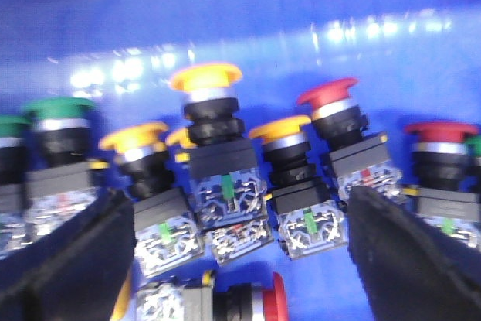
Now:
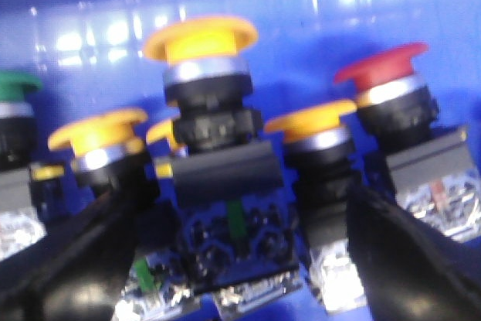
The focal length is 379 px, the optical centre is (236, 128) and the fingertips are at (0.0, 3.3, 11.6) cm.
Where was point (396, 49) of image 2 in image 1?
[336, 80]
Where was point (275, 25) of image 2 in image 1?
[256, 65]
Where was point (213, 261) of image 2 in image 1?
[213, 212]
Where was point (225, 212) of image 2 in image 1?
[220, 182]
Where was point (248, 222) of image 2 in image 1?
[235, 189]
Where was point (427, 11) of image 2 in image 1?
[364, 55]
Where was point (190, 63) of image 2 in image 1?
[198, 91]
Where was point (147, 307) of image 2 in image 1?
[166, 255]
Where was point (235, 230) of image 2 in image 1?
[226, 193]
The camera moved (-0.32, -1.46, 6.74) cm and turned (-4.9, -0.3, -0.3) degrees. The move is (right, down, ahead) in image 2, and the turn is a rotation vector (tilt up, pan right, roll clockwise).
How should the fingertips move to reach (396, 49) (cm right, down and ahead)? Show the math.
Match in image 1: (336, 80)
Lens distortion: small
Without the rotation = (336, 80) rotated by (4.9, 0.3, 0.3) degrees = (340, 47)
Disparity in x = 340 - 396 = -56 px
Pixels from centre = 340 - 236 = 104 px
Depth = (focal length * move right - pixels from centre * move ahead) / disparity = (379 * (-0.32) - 104 * 6.74) / (-56) = (-121.28 - 700.96) / (-56) = -822.24 / (-56) = 14.7 cm
Right of the camera = (x - centre x) * depth / focal length = (396 - 236) * 14.7 / 379 = 6.2 cm
Down from the camera = (y - centre y) * depth / focal length = (49 - 128) * 14.7 / 379 = -3.1 cm
From the fingertips = (right, down, depth) - fingertips = (6.2, -3.1, 14.7) - (0.0, 3.3, 11.6) = (6.2, -6.4, 3.1) cm
If I closed now, would that point be between the fingertips? no
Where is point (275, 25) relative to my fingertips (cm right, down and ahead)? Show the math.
Match in image 1: (256, 65)
Lens distortion: small
Without the rotation = (256, 65) rotated by (4.9, 0.3, 0.3) degrees = (259, 31)
Disparity in x = 259 - 275 = -16 px
Pixels from centre = 259 - 236 = 23 px
Depth = (focal length * move right - pixels from centre * move ahead) / disparity = (379 * (-0.32) - 23 * 6.74) / (-16) = (-121.28 - 155.02) / (-16) = -276.3 / (-16) = 17.3 cm
Right of the camera = (x - centre x) * depth / focal length = (275 - 236) * 17.3 / 379 = 1.8 cm
Down from the camera = (y - centre y) * depth / focal length = (25 - 128) * 17.3 / 379 = -4.7 cm
From the fingertips = (right, down, depth) - fingertips = (1.8, -4.7, 17.3) - (0.0, 3.3, 11.6) = (1.8, -8.0, 5.7) cm
If I closed now, would that point be between the fingertips? no
